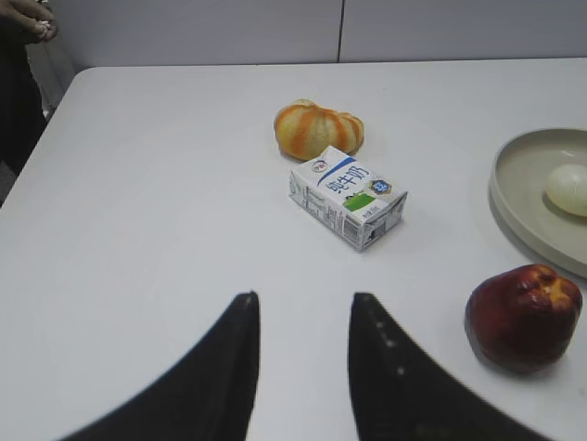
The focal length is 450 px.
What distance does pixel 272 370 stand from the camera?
1.125ft

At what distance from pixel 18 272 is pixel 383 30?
20.48 inches

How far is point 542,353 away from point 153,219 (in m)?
0.345

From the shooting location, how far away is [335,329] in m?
0.362

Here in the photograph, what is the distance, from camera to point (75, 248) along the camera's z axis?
430 mm

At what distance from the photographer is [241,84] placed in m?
0.615

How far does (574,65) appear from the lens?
2.044 ft

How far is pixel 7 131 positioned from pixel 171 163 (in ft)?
1.181

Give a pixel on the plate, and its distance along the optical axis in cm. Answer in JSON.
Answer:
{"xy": [516, 206], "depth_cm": 43.7}

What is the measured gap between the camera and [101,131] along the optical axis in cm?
55.1

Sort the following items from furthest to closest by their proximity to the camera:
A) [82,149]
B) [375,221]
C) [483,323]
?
[82,149], [375,221], [483,323]

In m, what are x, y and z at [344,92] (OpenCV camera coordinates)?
(0.067, -0.168, 0.595)

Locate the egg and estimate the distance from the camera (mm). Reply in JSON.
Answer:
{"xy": [569, 189], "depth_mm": 417}

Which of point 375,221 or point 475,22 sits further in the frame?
point 475,22

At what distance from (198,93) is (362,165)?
0.283 meters

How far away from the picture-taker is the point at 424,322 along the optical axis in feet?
1.191

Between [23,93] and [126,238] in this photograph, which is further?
[23,93]

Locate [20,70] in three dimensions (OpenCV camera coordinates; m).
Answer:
(-0.417, -0.230, 0.697)

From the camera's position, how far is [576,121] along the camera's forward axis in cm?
53.7
